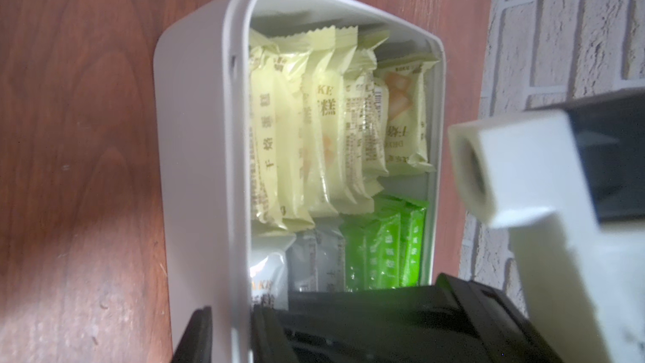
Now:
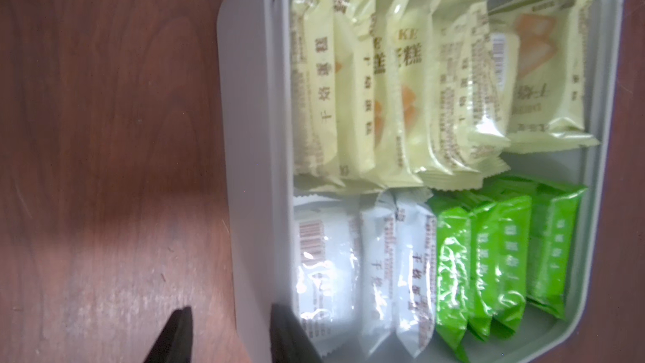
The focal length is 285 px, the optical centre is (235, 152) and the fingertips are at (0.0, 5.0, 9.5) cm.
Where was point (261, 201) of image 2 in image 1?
[219, 252]
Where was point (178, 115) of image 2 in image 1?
[112, 157]
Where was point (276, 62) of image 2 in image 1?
[236, 124]
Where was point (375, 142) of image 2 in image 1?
[304, 183]
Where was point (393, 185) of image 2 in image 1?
[316, 216]
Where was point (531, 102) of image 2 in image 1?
[397, 139]
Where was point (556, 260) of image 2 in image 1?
[414, 257]
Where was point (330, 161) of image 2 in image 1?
[273, 205]
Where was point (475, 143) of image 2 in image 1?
[366, 174]
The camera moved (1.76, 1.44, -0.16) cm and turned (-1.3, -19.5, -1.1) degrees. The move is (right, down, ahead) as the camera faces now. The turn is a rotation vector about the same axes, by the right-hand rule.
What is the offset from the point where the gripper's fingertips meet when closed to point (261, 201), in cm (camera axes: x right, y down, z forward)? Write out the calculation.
Match in image 1: (219, 252)
Lens distortion: small
Corrected for the turn = (219, 252) rotated by (1.3, 19.5, 1.1) degrees = (316, 249)
Disparity in x = 316 - 261 = 55 px
Pixels from centre = 316 - 235 = 81 px
Depth = (focal length * move right - pixels from centre * move ahead) / disparity = (285 * 1.76 - 81 * (-0.16)) / 55 = (501.6 - (-12.96)) / 55 = 514.56 / 55 = 9.4 cm
Right of the camera = (x - centre x) * depth / focal length = (261 - 235) * 9.4 / 285 = 0.9 cm
Down from the camera = (y - centre y) * depth / focal length = (201 - 152) * 9.4 / 285 = 1.6 cm
From the fingertips = (right, down, depth) - fingertips = (0.9, 1.6, 9.4) - (0.0, 5.0, 9.5) = (0.9, -3.4, -0.1) cm
Between the fingers? no
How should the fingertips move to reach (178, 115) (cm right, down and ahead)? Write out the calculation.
Match in image 1: (112, 157)
Lens distortion: small
Corrected for the turn = (112, 157) rotated by (1.3, 19.5, 1.1) degrees = (216, 149)
Disparity in x = 216 - 178 = 38 px
Pixels from centre = 216 - 235 = -19 px
Depth = (focal length * move right - pixels from centre * move ahead) / disparity = (285 * 1.76 - (-19) * (-0.16)) / 38 = (501.6 - 3.04) / 38 = 498.56 / 38 = 13.1 cm
Right of the camera = (x - centre x) * depth / focal length = (178 - 235) * 13.1 / 285 = -2.6 cm
Down from the camera = (y - centre y) * depth / focal length = (115 - 152) * 13.1 / 285 = -1.7 cm
From the fingertips = (right, down, depth) - fingertips = (-2.6, -1.7, 13.1) - (0.0, 5.0, 9.5) = (-2.6, -6.7, 3.6) cm
Between the fingers? no
